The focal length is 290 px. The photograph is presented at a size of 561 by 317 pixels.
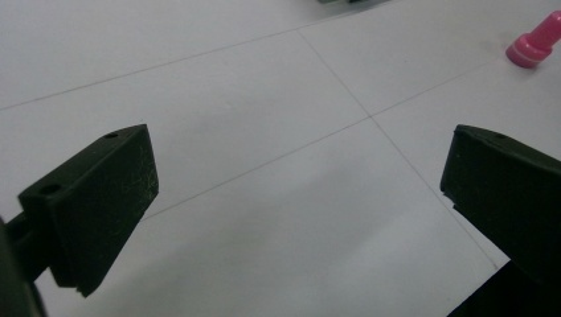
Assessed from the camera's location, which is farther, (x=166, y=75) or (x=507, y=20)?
(x=507, y=20)

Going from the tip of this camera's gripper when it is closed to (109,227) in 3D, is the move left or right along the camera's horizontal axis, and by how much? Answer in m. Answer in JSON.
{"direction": "left", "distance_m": 0.045}

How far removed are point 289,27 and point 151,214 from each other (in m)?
0.168

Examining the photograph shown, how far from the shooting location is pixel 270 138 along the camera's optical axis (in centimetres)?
16.9

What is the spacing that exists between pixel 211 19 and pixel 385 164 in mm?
163

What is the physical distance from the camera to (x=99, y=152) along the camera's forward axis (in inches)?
2.67

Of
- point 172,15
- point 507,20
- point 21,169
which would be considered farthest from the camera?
point 507,20

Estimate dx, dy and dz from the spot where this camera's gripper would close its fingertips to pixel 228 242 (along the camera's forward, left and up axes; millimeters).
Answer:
(29, 30, -45)

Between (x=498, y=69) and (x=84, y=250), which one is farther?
(x=498, y=69)

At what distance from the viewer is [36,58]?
0.569ft

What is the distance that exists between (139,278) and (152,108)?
9.3 centimetres

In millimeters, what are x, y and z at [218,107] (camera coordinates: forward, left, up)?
(175, 37, 31)

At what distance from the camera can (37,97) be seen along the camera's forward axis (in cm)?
16.0

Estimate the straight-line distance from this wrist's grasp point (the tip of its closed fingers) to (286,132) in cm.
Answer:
6.6

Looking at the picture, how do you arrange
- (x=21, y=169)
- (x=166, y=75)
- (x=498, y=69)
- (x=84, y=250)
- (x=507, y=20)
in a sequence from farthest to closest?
(x=507, y=20) > (x=498, y=69) > (x=166, y=75) > (x=21, y=169) > (x=84, y=250)

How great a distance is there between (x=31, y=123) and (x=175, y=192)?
0.088 m

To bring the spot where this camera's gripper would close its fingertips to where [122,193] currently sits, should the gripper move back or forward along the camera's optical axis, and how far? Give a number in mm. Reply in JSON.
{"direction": "back", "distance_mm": 37}

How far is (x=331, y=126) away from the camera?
18.0 centimetres

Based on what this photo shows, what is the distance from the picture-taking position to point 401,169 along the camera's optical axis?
17.1 cm

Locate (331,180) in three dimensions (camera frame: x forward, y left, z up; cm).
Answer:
(16.1, -2.8, -1.2)

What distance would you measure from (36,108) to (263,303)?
0.160m

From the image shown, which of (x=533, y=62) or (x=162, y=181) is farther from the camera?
(x=533, y=62)

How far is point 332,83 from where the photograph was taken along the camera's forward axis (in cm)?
19.8

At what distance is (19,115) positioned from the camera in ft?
0.504

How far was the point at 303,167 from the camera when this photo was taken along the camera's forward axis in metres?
0.163

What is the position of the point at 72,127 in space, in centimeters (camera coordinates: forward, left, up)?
(15.5, 11.3, 1.7)

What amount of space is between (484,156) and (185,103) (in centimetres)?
15.1
